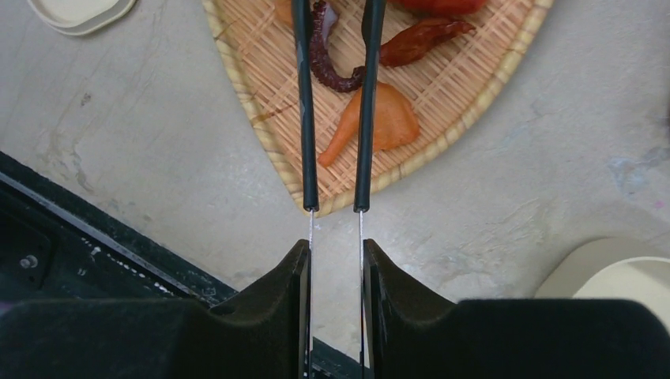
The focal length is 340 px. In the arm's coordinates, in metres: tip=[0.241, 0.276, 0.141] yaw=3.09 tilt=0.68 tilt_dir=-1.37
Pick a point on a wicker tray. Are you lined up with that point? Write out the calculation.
Wicker tray: at (452, 83)
Spot straight below the gripper: (370, 202)
Error right in the image ≈ 0.056 m
Error up in the image ≈ 0.087 m
Image right, in the arm's axes = (cos(yaw), sin(yaw)) = (cos(3.09), sin(3.09)) = (-0.999, 0.052)
Image up, in the arm's axes = (-sin(yaw), cos(yaw)) = (-0.052, -0.999)
Move = error right × image right + error up × image up = 0.056 × (-0.999, 0.052) + 0.087 × (-0.052, -0.999) = (-0.060, -0.084) m
Goal = tip + move = (0.241, 0.276) + (-0.060, -0.084) = (0.181, 0.192) m
Length of the move = √((-0.060)² + (-0.084)²) = 0.103 m
Lined up (within 0.02 m)? 0.103 ≥ 0.02, so no
